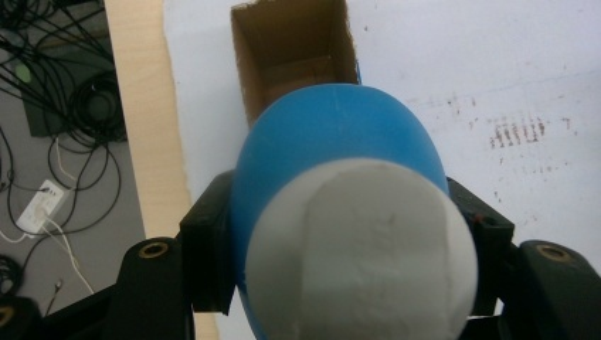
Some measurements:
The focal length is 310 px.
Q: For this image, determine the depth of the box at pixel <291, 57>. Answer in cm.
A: 39.8 centimetres
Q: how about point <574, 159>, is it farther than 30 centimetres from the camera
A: yes
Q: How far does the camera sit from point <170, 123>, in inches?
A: 17.8 inches
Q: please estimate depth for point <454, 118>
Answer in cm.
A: 40.9 centimetres
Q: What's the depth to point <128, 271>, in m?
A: 0.062 metres
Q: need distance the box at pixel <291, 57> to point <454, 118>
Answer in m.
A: 0.231 metres
